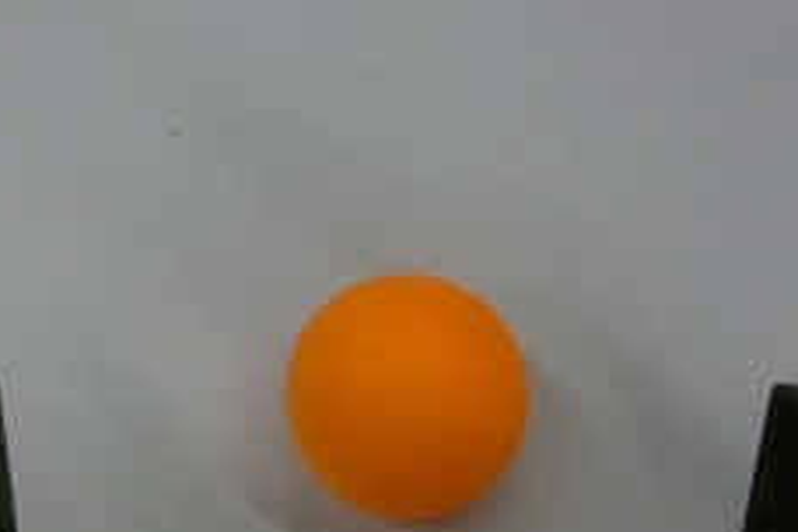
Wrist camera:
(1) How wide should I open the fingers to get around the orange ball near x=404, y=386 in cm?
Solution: 3.7
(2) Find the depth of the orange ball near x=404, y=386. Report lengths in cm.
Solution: 10.8
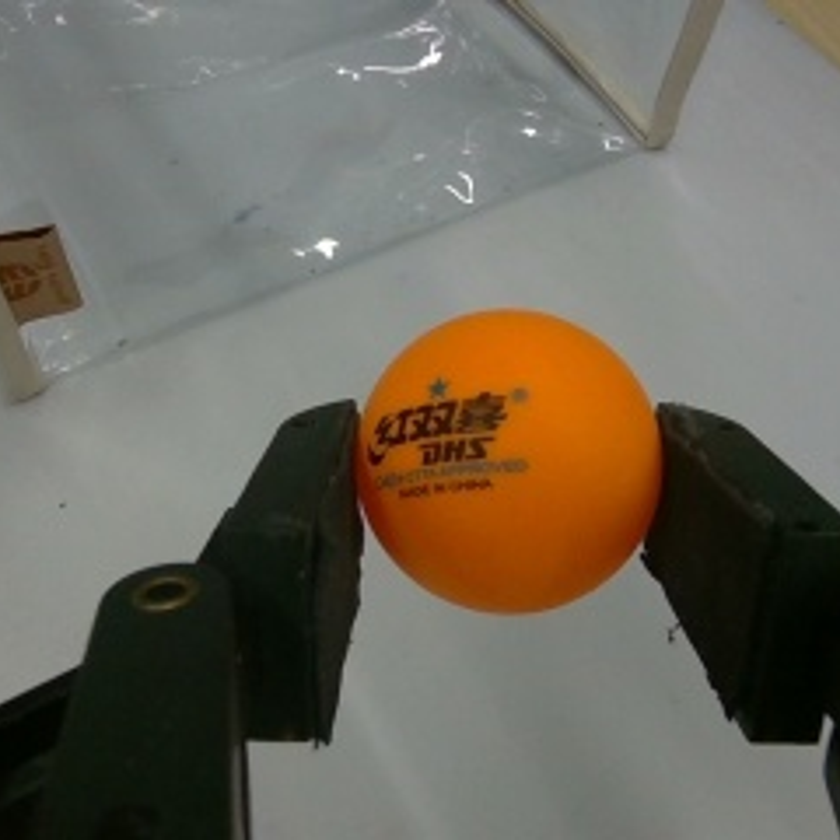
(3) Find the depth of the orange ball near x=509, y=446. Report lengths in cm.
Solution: 6.9
